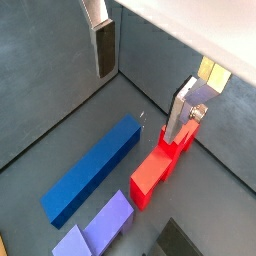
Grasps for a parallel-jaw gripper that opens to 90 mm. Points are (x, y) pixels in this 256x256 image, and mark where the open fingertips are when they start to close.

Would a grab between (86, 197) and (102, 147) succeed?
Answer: No

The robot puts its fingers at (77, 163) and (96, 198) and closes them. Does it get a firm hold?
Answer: Yes

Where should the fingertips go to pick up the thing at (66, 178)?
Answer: [[83, 154], [112, 184]]

